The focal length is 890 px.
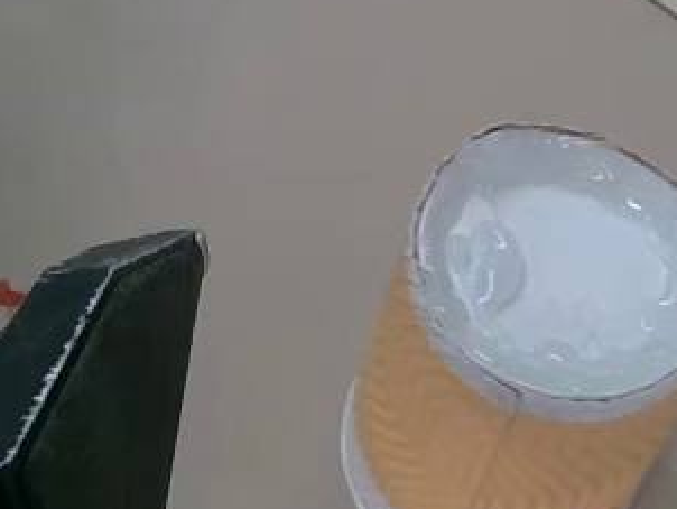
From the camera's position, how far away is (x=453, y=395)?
0.468 feet

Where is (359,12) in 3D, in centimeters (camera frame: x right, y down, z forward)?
(0.7, -7.8, 28.4)

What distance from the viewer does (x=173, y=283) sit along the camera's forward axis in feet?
0.301

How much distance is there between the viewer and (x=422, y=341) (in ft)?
0.472

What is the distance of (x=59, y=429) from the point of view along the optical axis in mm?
65

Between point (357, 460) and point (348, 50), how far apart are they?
131 millimetres

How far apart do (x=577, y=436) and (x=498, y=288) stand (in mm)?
26

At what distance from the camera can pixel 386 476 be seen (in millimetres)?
179

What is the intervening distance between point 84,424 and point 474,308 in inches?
3.20

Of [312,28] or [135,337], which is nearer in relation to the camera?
[135,337]

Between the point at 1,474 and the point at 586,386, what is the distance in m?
0.093

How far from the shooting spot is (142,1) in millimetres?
280

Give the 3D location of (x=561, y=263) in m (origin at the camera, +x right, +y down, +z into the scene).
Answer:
(0.037, 0.001, 0.144)

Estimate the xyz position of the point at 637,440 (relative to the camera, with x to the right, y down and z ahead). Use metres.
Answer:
(0.050, 0.031, 0.144)

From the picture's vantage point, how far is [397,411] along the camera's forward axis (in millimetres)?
163

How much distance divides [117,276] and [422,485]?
104 mm

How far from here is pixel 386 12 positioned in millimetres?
284

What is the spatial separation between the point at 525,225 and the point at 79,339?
0.094 metres

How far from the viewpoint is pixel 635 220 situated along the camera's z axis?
0.148m

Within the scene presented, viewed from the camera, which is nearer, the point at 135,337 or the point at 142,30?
the point at 135,337
